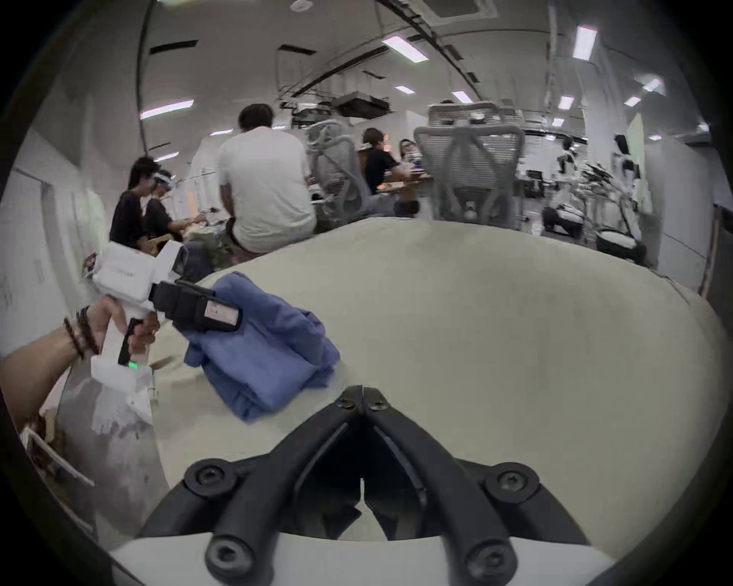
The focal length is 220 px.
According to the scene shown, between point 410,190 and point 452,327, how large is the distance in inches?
59.05

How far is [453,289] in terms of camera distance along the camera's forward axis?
401mm

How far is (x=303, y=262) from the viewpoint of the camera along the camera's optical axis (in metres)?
0.644

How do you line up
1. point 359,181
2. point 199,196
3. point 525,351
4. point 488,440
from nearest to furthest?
point 488,440 → point 525,351 → point 359,181 → point 199,196

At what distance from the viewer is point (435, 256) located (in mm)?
563

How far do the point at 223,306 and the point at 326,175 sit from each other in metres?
1.370

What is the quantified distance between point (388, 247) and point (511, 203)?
72.5 cm

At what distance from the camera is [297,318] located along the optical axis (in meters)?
0.234

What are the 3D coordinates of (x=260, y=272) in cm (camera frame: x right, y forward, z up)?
(-33.1, 62.4, 6.5)

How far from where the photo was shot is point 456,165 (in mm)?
812

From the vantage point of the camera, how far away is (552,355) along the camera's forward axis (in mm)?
216

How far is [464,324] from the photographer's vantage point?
0.306 metres

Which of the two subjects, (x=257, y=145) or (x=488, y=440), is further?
(x=257, y=145)

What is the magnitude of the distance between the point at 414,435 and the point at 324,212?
1671 millimetres

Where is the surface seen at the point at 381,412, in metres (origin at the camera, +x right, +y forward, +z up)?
(0.006, 0.081, -0.049)

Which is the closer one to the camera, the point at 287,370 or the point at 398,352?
the point at 287,370

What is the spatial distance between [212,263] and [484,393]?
1914 mm

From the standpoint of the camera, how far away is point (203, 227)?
4.892 feet

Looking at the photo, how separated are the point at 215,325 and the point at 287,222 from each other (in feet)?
2.717

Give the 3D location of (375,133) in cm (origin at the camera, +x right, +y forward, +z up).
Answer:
(7.1, 139.2, 124.1)

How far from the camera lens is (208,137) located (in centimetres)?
392.0

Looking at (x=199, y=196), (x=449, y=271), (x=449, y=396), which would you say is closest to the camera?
(x=449, y=396)
